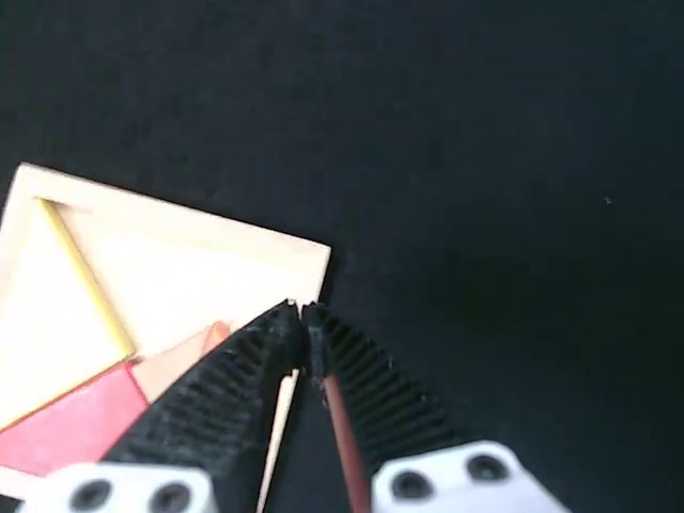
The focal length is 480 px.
### Depth reading at pixel (327, 148), in millimetres? Tell me briefly.
It's roughly 194 mm from the lens.

### Which one is closer up, pixel (24, 236) or pixel (153, 467)? Tell me briefly.
That would be pixel (153, 467).

### Calculate the distance from pixel (575, 264) to pixel (327, 148). Answer in millimetres. Tell me briefly.
It's about 110 mm.

### depth from camera for pixel (201, 487)
Answer in millimetres. Tell me briefly.
Roughly 73 mm.

### Find the depth of pixel (665, 351). Answer in millimetres. Tell me briefly.
About 194 mm.

### What's the range from the camera to pixel (659, 112), in millimetres? Tell me briefly.
Roughly 199 mm.

### what depth is pixel (575, 264) at
Answer in millimetres. Tell me briefly.
It's about 195 mm away.

